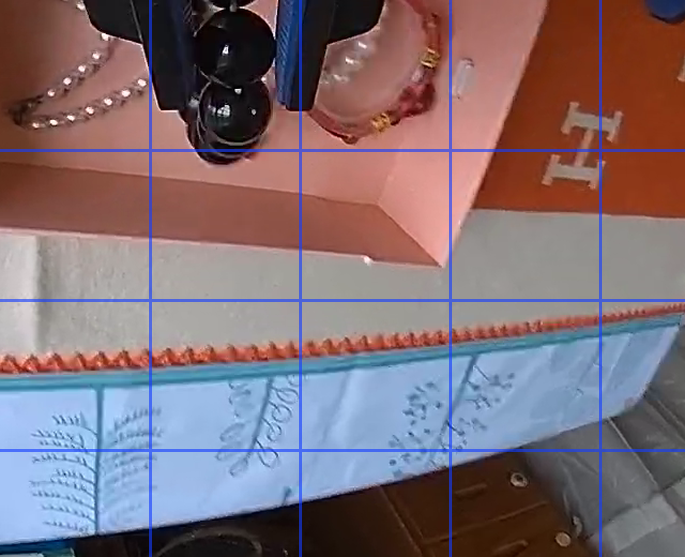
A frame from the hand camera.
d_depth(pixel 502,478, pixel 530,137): 100 cm
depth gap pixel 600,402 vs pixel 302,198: 25 cm
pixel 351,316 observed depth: 31 cm
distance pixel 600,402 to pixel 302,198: 36 cm
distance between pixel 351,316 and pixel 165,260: 10 cm
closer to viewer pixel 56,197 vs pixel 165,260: pixel 56,197
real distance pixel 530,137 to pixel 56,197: 21 cm
